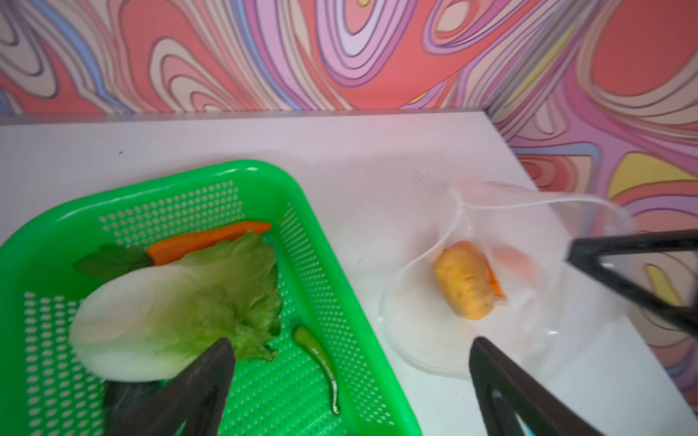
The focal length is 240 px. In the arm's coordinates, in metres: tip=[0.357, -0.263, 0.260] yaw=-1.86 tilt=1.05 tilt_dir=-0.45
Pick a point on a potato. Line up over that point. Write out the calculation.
Potato: pixel (464, 281)
Going straight down, the gripper lands at: (295, 371)
Error right in the image ≈ 0.195 m
Error up in the image ≈ 0.089 m
Image right, in the arm's axes = (cos(yaw), sin(yaw)) = (cos(-1.86), sin(-1.86)) = (-0.285, -0.958)
Image up, in the arm's axes = (-sin(yaw), cos(yaw)) = (0.958, -0.285)
Move = error right * image right + error up * image up = 0.195 * (-0.285, -0.958) + 0.089 * (0.958, -0.285) = (0.030, -0.212) m
New position = tip + move = (0.357, -0.263) + (0.030, -0.212) = (0.387, -0.475) m
Distance to move = sqrt(0.030^2 + (-0.212)^2) = 0.214 m
Already lined up (within 0.02 m)? 0.214 >= 0.02, so no
